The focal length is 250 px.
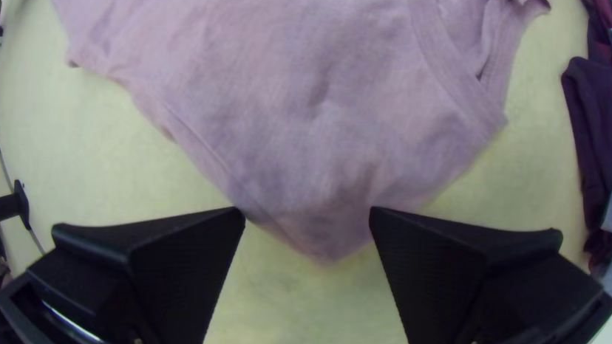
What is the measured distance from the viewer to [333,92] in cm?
11.9

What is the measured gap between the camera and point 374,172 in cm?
12.1

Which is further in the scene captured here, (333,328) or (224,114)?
(333,328)

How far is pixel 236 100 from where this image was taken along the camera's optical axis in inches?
4.62

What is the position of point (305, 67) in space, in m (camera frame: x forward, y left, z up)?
(0.115, 0.000, 0.050)

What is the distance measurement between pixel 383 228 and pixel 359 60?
0.263 feet

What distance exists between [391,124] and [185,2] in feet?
0.452

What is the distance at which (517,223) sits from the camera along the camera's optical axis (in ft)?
0.406

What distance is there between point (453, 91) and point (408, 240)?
8.6cm

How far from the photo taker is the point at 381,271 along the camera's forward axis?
133mm

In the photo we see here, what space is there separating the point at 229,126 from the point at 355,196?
7.1 centimetres

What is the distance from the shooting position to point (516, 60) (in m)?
0.107

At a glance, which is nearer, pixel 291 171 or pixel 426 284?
pixel 426 284

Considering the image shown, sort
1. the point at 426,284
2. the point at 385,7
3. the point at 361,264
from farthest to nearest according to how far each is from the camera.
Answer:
the point at 361,264, the point at 385,7, the point at 426,284

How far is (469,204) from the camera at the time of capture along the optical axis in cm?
12.4

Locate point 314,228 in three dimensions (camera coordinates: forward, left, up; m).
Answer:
(0.127, -0.004, -0.029)

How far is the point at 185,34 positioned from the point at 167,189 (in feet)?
0.298

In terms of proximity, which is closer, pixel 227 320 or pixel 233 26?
pixel 233 26

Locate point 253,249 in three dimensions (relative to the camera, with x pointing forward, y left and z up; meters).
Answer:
(0.136, 0.029, -0.043)

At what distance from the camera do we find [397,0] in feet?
0.354

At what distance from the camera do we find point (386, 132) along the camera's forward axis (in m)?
0.119

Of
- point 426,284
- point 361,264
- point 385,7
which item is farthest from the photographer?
point 361,264

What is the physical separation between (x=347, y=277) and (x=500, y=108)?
0.133 meters
